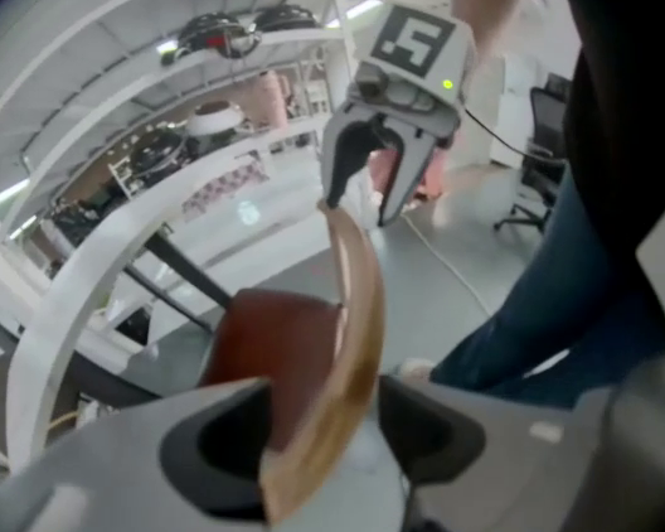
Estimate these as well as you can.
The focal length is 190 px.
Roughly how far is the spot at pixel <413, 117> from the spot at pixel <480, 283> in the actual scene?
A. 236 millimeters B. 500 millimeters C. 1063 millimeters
C. 1063 millimeters
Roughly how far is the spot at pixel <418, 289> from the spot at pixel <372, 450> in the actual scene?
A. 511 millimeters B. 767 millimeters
B. 767 millimeters
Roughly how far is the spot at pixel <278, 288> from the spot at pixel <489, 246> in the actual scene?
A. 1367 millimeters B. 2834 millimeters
A. 1367 millimeters
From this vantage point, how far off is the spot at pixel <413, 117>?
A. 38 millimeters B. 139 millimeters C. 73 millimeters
B. 139 millimeters
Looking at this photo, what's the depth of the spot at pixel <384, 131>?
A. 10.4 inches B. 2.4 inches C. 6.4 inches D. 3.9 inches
C. 6.4 inches
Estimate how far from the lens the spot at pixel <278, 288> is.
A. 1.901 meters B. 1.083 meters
B. 1.083 meters
